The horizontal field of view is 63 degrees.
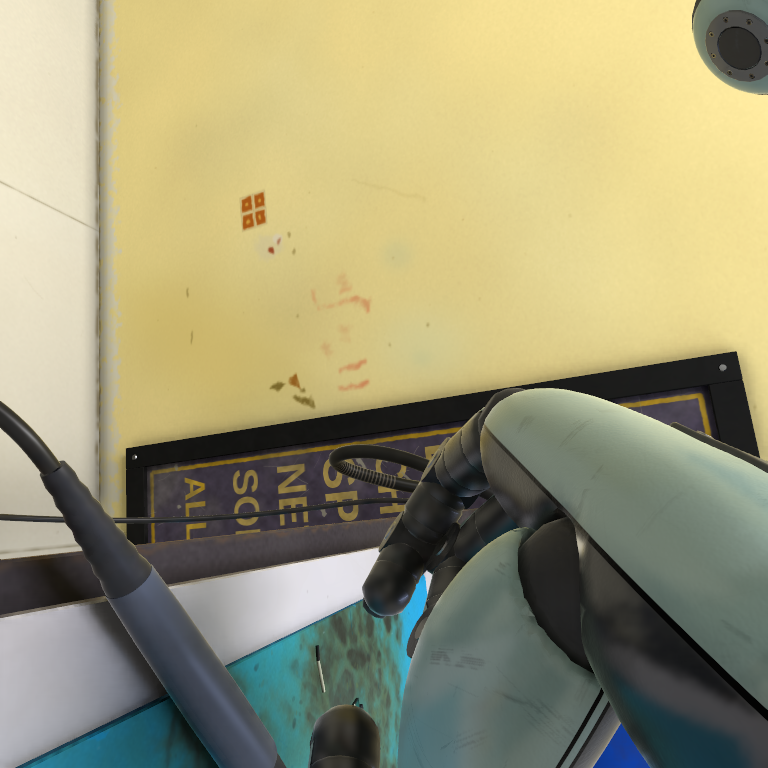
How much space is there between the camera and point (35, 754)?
13.0cm

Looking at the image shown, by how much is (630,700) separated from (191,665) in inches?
4.86

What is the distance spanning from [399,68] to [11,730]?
44.20 inches

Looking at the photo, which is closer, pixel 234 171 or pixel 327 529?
pixel 327 529

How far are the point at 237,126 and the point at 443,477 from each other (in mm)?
1155

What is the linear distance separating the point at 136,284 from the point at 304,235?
36.2 cm

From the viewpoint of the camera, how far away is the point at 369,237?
103.0 cm

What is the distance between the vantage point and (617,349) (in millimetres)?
864

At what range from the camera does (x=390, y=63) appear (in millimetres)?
1071

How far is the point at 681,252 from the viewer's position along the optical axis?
0.856m

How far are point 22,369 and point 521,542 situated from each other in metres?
1.124

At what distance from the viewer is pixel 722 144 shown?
86.0cm

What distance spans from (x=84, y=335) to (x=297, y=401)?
460 mm

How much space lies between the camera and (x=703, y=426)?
801 millimetres

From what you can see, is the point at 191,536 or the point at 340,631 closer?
the point at 340,631

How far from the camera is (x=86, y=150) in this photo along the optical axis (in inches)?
49.33

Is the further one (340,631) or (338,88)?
(338,88)

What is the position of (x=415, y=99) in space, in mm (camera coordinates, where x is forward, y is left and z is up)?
(1042, -53, 477)

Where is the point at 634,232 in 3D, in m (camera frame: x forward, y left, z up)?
(0.882, -0.355, 0.215)

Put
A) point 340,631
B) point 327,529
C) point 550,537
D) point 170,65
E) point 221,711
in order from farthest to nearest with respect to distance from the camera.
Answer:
point 170,65
point 327,529
point 340,631
point 221,711
point 550,537

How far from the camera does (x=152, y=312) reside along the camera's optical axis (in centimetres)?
116.6

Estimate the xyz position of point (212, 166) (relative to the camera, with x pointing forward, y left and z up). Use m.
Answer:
(1.173, 0.323, 0.410)

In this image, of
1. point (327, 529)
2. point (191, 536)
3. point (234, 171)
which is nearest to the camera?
point (327, 529)
